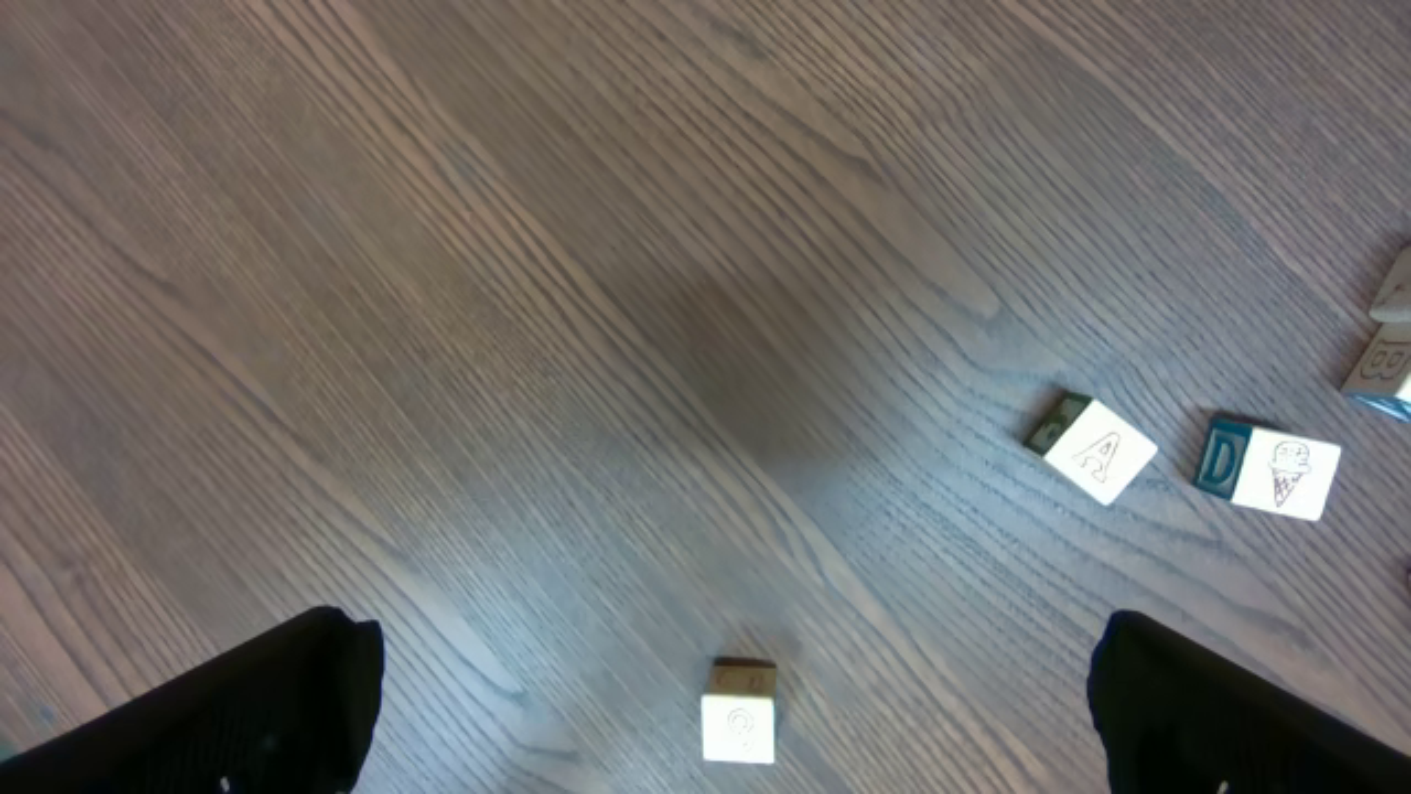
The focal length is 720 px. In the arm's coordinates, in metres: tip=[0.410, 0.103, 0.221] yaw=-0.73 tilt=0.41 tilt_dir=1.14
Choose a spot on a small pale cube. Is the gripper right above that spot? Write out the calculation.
Small pale cube: pixel (739, 711)
Where the gripper would land: (770, 443)
Error right in the picture ≈ -0.010 m
Error up in the picture ≈ -0.111 m
Picture right, in the arm's axes = (cos(yaw), sin(yaw)) = (cos(-0.73), sin(-0.73)) = (0.745, -0.667)
Picture up, in the arm's axes = (-sin(yaw), cos(yaw)) = (0.667, 0.745)
Move = error right × picture right + error up × picture up = -0.010 × (0.745, -0.667) + (-0.111) × (0.667, 0.745) = (-0.081, -0.076) m
Target = tip + move = (0.410, 0.103) + (-0.081, -0.076) = (0.329, 0.027) m
Distance to move = √((-0.081)² + (-0.076)²) = 0.111 m
Lined up (within 0.02 m)? 0.111 ≥ 0.02, so no
